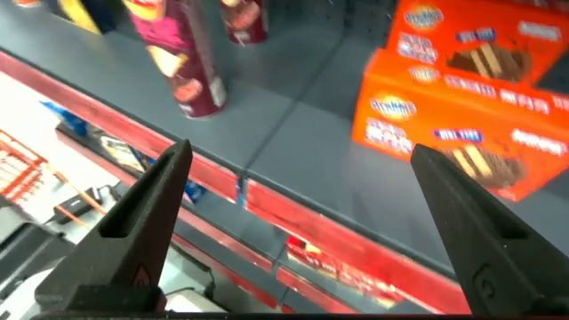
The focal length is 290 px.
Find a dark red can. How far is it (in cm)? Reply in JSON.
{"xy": [169, 20], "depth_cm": 27.5}
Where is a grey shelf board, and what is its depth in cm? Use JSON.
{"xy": [224, 214], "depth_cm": 74.2}
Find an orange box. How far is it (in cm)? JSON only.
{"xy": [496, 127], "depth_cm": 24.7}
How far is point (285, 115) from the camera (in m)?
0.38
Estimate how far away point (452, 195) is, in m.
0.09
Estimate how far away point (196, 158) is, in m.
0.35
